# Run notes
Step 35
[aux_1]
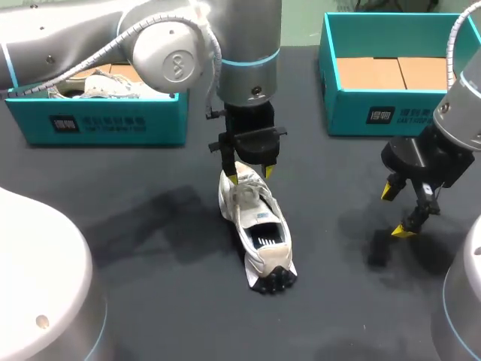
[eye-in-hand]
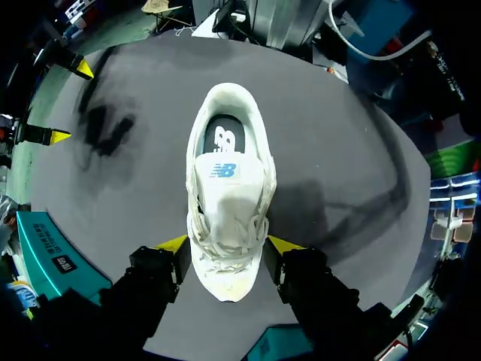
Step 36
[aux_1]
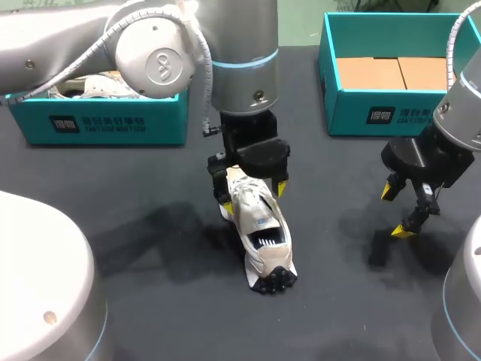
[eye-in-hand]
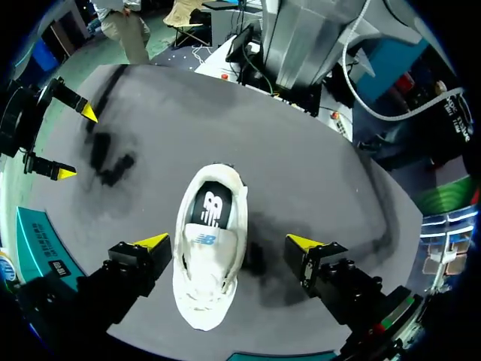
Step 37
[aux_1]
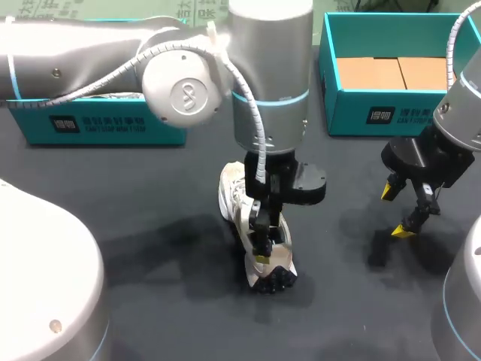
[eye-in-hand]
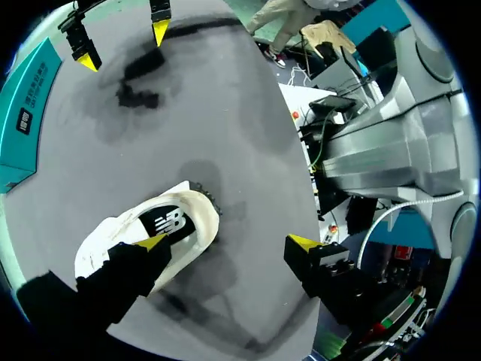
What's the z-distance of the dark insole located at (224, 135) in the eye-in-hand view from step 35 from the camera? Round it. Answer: About 22 cm.
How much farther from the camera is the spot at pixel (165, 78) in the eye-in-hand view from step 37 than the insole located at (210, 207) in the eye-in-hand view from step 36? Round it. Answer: 5 cm.
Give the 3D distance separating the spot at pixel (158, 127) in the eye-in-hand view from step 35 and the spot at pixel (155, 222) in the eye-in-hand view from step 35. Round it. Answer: About 17 cm.
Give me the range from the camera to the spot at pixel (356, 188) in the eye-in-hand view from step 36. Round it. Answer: About 31 cm.
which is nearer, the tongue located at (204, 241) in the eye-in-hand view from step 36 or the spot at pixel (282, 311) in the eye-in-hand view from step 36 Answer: The tongue located at (204, 241) in the eye-in-hand view from step 36.
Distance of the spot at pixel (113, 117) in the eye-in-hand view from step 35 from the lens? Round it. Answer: About 25 cm.
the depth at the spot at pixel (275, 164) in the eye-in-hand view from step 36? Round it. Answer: About 31 cm.
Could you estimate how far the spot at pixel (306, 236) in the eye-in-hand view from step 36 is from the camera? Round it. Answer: About 28 cm.
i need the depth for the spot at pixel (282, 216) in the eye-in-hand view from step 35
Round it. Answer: About 25 cm.
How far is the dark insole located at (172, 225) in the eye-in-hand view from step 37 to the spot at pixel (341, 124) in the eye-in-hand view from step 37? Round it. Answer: About 98 cm.
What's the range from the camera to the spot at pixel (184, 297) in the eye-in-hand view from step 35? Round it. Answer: About 23 cm.
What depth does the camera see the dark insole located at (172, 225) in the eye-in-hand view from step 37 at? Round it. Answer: About 21 cm.
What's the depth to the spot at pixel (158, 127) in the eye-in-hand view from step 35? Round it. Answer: About 25 cm.
